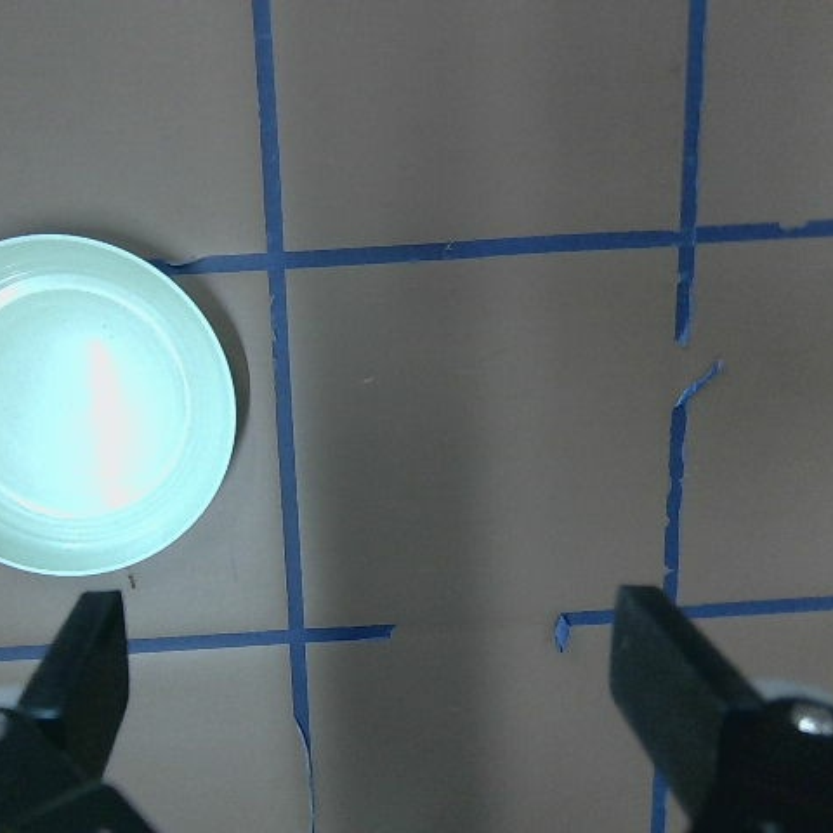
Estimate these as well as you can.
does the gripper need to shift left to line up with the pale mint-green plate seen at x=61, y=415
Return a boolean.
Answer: True
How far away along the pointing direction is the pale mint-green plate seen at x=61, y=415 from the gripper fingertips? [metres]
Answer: The pale mint-green plate seen at x=61, y=415 is 0.318 m ahead.
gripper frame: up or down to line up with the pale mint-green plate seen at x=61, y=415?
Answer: For pointing at the pale mint-green plate seen at x=61, y=415, the required vertical shift in the tool frame is down.
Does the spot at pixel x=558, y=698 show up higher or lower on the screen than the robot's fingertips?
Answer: In the photo, the spot at pixel x=558, y=698 appears lower than the robot's fingertips.
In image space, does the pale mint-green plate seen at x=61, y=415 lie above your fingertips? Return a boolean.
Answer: True.
